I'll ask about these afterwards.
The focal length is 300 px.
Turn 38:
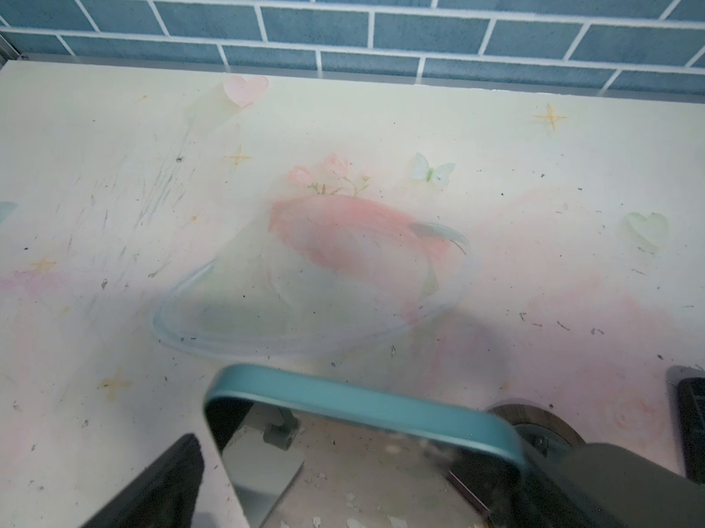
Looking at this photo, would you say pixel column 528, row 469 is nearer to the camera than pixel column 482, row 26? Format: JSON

{"answer": true}

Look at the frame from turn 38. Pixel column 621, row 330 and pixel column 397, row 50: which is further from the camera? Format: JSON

{"answer": "pixel column 397, row 50"}

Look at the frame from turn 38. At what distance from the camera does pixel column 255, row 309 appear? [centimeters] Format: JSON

{"answer_cm": 24.7}

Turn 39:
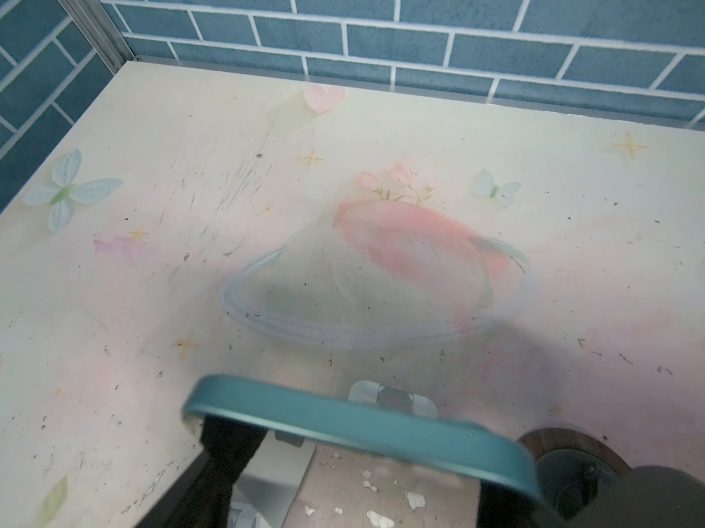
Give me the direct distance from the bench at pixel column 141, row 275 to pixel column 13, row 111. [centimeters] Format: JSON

{"answer_cm": 27.8}

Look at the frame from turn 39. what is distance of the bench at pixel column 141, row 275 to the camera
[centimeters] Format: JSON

{"answer_cm": 28.7}

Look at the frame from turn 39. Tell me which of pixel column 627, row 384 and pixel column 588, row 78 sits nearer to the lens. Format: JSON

{"answer": "pixel column 627, row 384"}

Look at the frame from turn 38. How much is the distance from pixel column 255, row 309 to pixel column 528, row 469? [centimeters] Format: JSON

{"answer_cm": 21.5}

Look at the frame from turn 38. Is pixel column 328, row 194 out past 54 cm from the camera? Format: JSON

{"answer": false}

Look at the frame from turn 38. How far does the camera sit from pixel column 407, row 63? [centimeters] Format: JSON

{"answer_cm": 37.8}

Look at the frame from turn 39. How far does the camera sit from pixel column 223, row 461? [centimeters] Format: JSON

{"answer_cm": 7.9}

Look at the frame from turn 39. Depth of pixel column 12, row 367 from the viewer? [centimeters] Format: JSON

{"answer_cm": 25.2}

